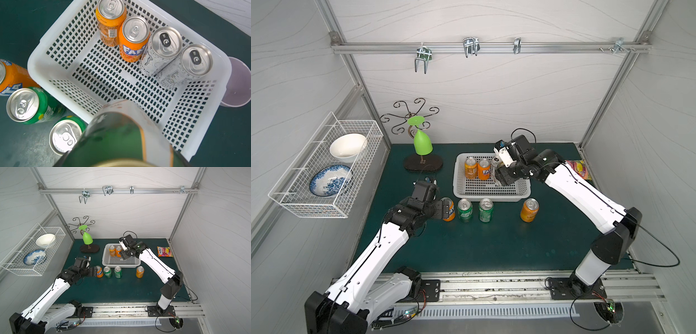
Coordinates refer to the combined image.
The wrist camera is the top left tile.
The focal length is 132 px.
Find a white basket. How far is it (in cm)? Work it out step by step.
Location: (33, 65)
Edges: (56, 20), (210, 123)
Apparent size = sqrt((210 - 56)^2 + (123 - 20)^2) = 185 px
Real size: about 35.5 cm
Depth = focal length * real size / apparent size = 132 * 35.5 / 185 = 25.3 cm
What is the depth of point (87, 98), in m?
0.32
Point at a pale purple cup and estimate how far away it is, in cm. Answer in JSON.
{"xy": [238, 83], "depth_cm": 34.3}
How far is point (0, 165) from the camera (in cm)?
31.4
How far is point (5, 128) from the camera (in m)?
0.33
